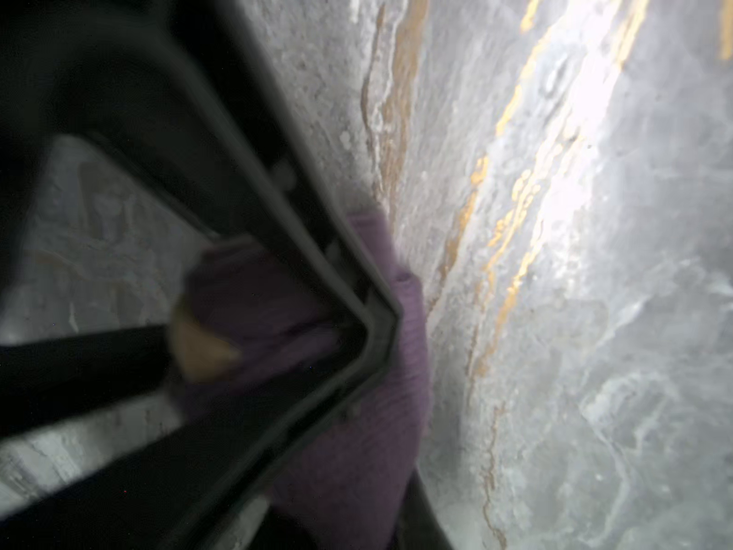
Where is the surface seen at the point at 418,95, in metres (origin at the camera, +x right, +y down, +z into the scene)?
(0.011, -0.036, 0.066)

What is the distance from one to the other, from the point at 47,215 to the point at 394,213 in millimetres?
121

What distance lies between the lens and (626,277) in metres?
0.07

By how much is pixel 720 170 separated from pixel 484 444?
3.35 inches

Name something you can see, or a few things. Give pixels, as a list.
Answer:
- purple sock (363, 453)

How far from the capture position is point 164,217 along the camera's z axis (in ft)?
0.30

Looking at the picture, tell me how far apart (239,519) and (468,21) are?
0.10 meters

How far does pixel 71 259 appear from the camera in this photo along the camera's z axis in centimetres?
10.8

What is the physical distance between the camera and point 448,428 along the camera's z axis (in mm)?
101

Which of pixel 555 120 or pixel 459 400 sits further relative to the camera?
pixel 459 400

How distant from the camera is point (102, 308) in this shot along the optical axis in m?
0.12

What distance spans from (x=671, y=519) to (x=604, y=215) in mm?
92

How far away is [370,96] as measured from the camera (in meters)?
0.07

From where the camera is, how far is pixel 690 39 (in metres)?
0.05

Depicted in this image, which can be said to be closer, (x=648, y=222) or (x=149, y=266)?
(x=648, y=222)

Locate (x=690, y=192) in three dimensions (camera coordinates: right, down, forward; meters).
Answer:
(0.064, -0.015, 0.063)

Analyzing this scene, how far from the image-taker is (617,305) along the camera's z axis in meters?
0.07
